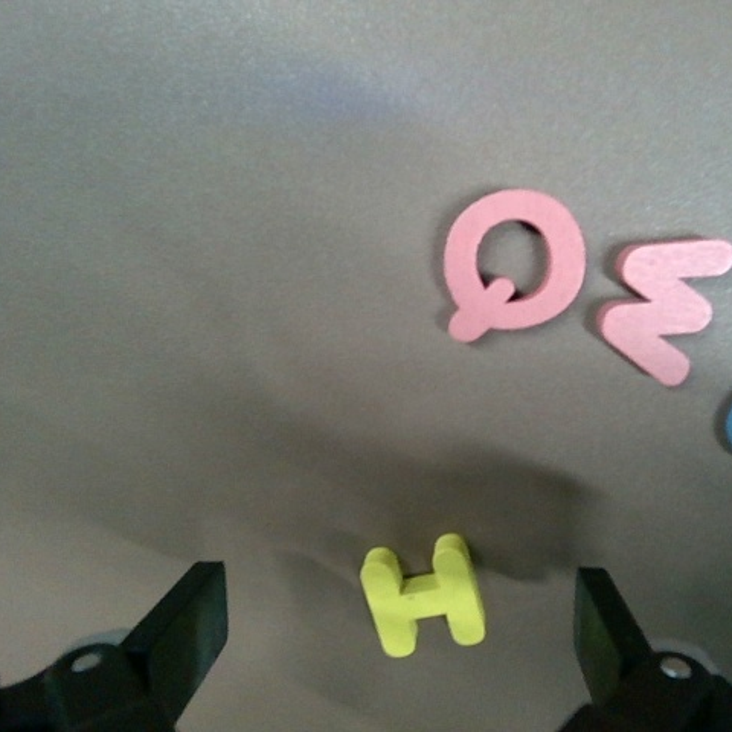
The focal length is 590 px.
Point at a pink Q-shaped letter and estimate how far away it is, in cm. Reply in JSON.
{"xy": [487, 308], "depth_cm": 13.8}
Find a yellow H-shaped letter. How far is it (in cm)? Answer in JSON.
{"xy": [398, 601], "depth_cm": 16.2}
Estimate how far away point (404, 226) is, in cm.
14.0
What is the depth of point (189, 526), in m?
0.164
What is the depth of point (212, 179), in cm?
13.8
